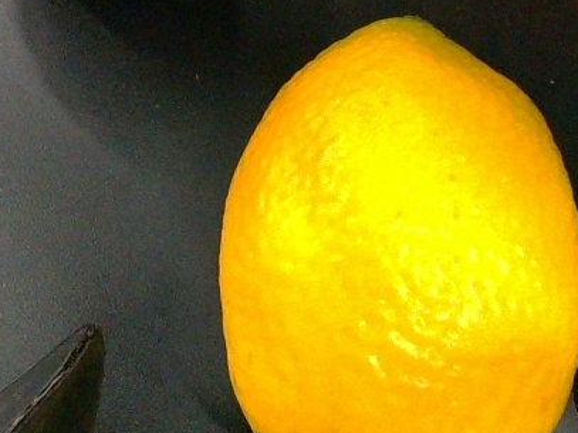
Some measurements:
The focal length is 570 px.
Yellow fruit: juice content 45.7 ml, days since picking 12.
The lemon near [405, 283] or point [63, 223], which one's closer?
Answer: lemon near [405, 283]
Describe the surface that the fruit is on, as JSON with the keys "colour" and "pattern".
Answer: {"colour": "dark grey", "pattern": "plain"}
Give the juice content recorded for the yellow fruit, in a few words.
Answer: 45.7 ml
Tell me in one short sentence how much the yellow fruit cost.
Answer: I can't tell the fruit's price from the photo.
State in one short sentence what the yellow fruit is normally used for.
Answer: It is normally used as food, such as for its juice or flavour.
